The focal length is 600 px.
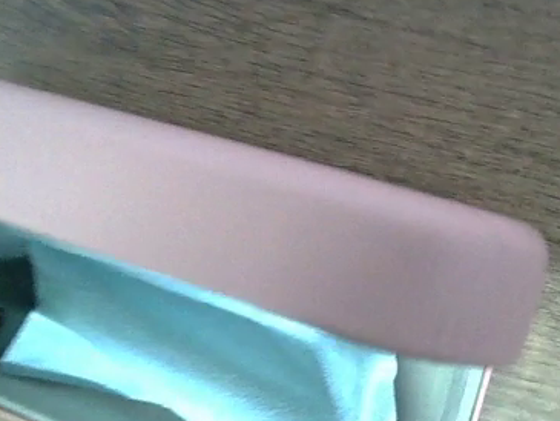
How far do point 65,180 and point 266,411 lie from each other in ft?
0.295

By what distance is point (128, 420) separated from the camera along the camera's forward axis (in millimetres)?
159

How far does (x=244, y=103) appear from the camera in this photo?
0.147 m

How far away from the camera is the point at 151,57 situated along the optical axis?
15.5 cm

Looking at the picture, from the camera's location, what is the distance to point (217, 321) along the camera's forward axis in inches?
5.77

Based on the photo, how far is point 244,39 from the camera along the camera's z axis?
145 millimetres

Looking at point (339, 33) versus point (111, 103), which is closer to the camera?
point (339, 33)

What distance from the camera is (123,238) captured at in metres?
0.061

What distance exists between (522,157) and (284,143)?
5.4 cm

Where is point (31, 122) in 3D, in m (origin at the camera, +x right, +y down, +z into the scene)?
(-0.026, -0.009, 0.066)

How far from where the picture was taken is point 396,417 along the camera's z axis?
13.1 cm

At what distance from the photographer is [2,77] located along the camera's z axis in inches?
6.82

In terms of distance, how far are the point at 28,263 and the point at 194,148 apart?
122mm

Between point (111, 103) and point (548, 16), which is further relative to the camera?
point (111, 103)

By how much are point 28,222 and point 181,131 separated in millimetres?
19

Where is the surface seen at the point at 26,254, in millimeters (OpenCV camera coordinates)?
(-68, 12, 167)

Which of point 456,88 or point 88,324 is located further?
point 88,324

